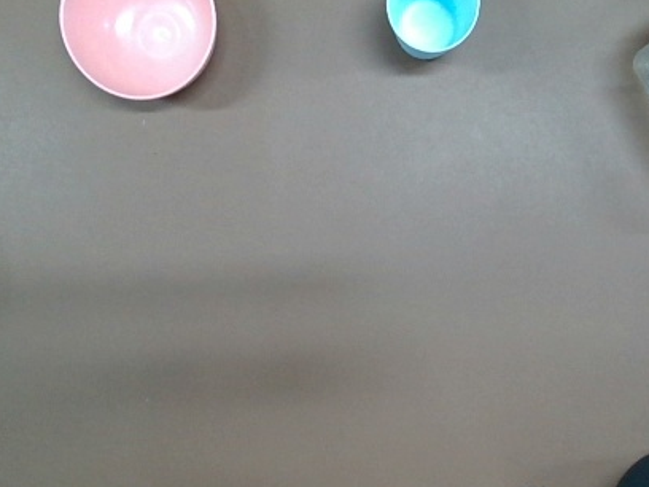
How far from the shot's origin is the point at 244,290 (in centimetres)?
61.6

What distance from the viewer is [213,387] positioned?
0.628 metres

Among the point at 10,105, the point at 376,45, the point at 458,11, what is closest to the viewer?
the point at 458,11

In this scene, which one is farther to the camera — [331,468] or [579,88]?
[331,468]

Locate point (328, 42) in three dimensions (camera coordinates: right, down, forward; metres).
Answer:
(0.005, -0.188, 0.589)

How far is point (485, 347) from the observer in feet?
1.965

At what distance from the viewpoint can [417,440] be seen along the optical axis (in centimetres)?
61.4

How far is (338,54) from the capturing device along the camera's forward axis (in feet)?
1.933

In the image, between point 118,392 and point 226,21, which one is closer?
point 226,21

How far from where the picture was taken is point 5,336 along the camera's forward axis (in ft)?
2.111

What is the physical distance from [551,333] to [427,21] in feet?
1.055

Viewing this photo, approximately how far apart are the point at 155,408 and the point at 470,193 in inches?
15.08

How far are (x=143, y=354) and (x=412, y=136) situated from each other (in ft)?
1.127

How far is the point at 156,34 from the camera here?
1.947 ft

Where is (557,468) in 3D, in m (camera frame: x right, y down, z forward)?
(0.240, 0.232, 0.604)

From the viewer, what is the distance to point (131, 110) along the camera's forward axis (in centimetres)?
61.2

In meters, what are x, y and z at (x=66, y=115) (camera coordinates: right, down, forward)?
(-0.246, -0.122, 0.618)

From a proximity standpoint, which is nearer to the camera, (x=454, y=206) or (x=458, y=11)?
(x=458, y=11)

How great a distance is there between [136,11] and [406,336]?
395mm

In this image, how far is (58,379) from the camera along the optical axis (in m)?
0.643

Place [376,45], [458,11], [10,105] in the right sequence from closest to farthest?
[458,11]
[376,45]
[10,105]

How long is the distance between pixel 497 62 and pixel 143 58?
1.081 feet

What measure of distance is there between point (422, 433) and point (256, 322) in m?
0.202
